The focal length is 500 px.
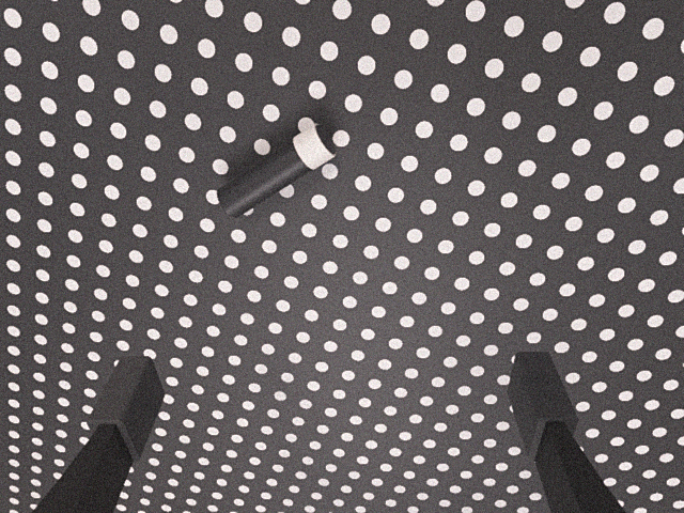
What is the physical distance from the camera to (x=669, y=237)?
204mm

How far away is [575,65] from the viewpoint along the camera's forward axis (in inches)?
6.92

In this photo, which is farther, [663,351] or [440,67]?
[663,351]

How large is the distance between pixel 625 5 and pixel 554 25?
23mm

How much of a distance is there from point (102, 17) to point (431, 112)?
12.6 centimetres

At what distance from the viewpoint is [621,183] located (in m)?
0.195

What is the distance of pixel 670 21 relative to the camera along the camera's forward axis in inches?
6.55

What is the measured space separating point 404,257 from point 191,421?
162 millimetres

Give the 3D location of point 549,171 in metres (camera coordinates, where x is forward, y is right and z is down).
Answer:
(0.195, 0.081, -0.033)

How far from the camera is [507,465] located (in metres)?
0.278

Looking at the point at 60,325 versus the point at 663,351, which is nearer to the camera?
the point at 663,351

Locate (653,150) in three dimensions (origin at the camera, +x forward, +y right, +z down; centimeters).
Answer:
(18.7, 11.7, -4.0)

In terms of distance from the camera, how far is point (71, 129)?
20.6cm

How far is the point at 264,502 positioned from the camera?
317 millimetres

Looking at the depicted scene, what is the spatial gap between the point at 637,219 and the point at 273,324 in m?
0.167

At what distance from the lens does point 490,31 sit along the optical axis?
0.568 ft

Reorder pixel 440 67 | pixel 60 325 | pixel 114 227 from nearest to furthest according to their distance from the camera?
1. pixel 440 67
2. pixel 114 227
3. pixel 60 325

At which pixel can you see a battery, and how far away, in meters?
(276, 171), 0.191 meters
